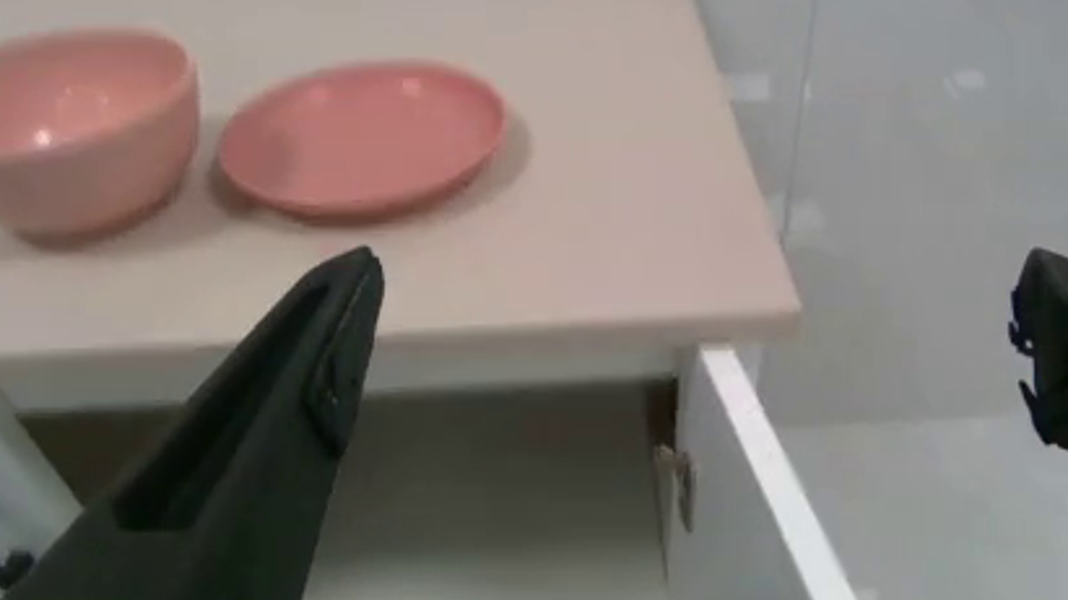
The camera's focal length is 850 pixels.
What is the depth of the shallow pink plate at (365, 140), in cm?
49.8
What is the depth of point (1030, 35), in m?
0.95
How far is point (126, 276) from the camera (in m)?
0.42
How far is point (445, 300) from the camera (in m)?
0.41
